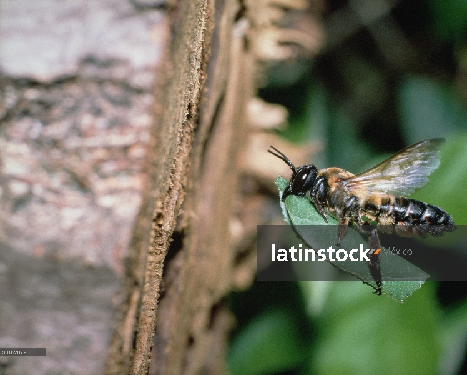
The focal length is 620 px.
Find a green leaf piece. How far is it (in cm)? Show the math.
Position in the image: (349, 242)
Edges: (275, 183), (414, 290)
Apparent size = √((414 − 275)² + (290 − 183)²) = 175 px
Real size ≈ 1.4 cm
Distance from the camera = focal length × real size / apparent size = 620 × 1.4 / 175 = 5.0 cm
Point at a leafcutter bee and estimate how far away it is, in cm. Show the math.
Position in the image: (374, 196)
Edges: (285, 190), (449, 215)
Apparent size = √((449 − 285)² + (215 − 190)²) = 166 px
Real size ≈ 1.6 cm
Distance from the camera = focal length × real size / apparent size = 620 × 1.6 / 166 = 6.0 cm
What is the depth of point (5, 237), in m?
0.04
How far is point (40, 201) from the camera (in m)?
0.04
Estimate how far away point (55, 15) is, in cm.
4.5
